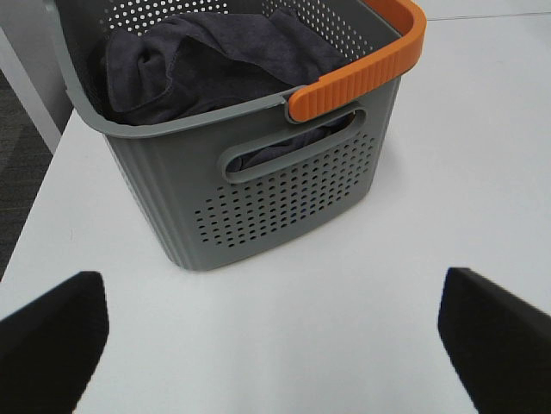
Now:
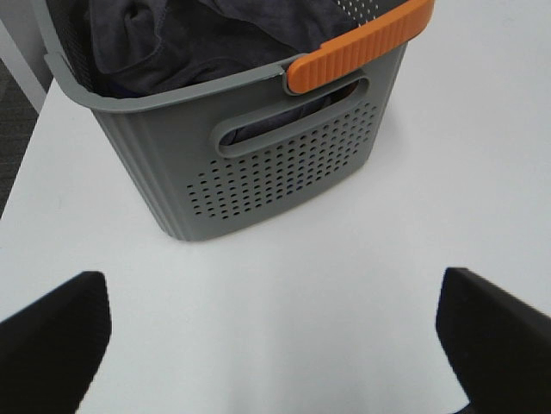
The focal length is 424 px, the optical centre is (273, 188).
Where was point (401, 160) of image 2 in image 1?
[401, 192]
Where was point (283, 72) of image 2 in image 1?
[285, 101]
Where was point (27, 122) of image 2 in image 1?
[39, 168]
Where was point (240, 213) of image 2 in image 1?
[246, 241]
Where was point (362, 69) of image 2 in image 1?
[358, 101]
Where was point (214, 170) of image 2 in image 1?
[221, 196]
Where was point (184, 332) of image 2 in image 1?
[190, 361]
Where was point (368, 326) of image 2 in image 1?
[373, 353]
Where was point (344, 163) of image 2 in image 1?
[346, 193]
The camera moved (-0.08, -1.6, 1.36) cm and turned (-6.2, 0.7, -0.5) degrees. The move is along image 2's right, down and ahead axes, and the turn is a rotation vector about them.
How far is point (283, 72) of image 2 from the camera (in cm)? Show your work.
Same point in image 1: (285, 101)
Lens distortion: small
With the camera's turn undone = (285, 101) rotated by (6.2, -0.7, 0.5) degrees = (281, 52)
Shift in y = 52 - 72 = -20 px
Pixels from centre = 52 - 188 = -136 px
Depth = (focal length * move down - pixels from centre * move ahead) / shift = (424 * (-1.6) - (-136) * 1.36) / (-20) = (-678.4 - (-184.96)) / (-20) = -493.44 / (-20) = 24.7 cm
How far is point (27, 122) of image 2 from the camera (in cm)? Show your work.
Same point in image 1: (39, 168)
Lens distortion: small
With the camera's turn undone = (39, 168) rotated by (6.2, -0.7, 0.5) degrees = (30, 119)
Shift in x = 30 - 27 = 3 px, too small to triangulate
Depth ≈ 143.8 cm
